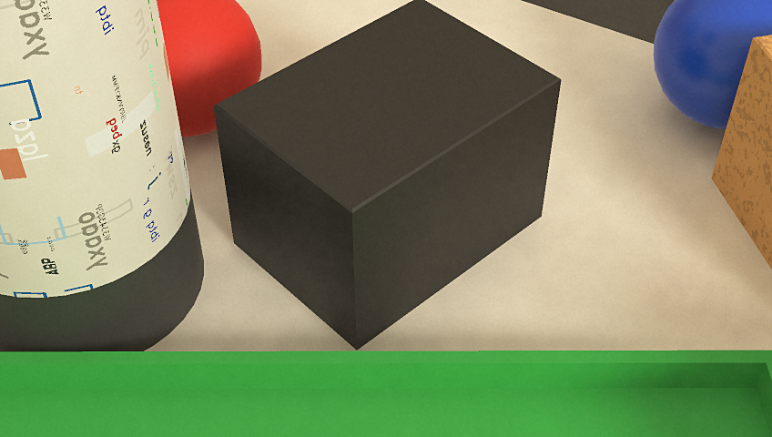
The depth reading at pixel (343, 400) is 353 millimetres.
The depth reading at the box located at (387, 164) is 338 millimetres.
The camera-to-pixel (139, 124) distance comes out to 316 millimetres.
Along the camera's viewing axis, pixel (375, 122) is 353 millimetres out.
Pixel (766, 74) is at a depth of 380 millimetres.
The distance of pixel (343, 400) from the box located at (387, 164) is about 82 millimetres.
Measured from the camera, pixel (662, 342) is 374 millimetres away.
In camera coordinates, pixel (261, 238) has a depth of 386 millimetres.
